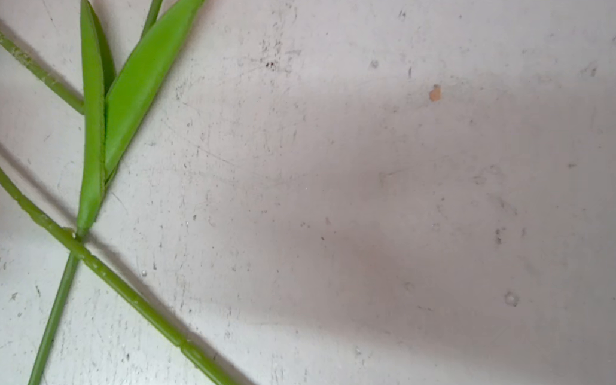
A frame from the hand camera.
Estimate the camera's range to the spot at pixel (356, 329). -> ~17.2 cm
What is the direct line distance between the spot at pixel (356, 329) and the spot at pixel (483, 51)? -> ~11.6 cm
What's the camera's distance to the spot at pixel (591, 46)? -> ~17.6 cm
